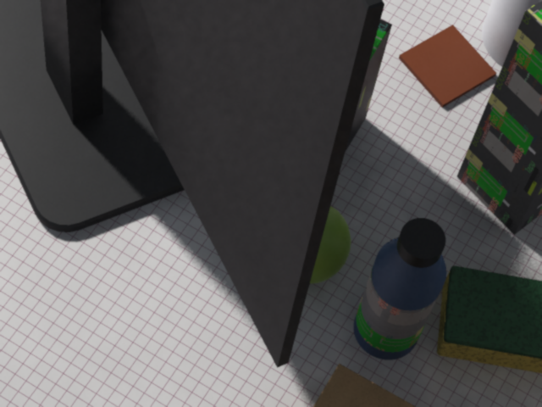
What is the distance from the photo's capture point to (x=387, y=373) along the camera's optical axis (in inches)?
40.36

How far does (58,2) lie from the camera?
977mm

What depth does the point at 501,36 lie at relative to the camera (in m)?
1.141

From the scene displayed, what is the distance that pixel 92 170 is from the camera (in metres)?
1.072

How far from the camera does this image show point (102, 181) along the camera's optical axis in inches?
42.05

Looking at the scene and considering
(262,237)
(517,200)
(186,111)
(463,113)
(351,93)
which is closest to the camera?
(351,93)

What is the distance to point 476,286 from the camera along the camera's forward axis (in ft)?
3.381

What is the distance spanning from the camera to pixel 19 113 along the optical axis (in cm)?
109.0

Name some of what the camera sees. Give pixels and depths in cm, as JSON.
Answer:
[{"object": "bottle", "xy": [401, 291], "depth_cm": 93.7}]

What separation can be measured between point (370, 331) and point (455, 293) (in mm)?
72

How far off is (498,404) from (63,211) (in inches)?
13.77

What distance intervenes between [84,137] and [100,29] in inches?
4.54

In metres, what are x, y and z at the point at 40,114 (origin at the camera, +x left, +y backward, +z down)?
(0.178, -1.091, -0.068)

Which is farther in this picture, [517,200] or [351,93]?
[517,200]

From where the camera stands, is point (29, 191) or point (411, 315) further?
point (29, 191)

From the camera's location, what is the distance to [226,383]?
101.0 centimetres

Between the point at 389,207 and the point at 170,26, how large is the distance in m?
0.315

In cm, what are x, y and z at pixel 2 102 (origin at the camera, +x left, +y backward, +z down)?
(20.8, -109.4, -7.8)
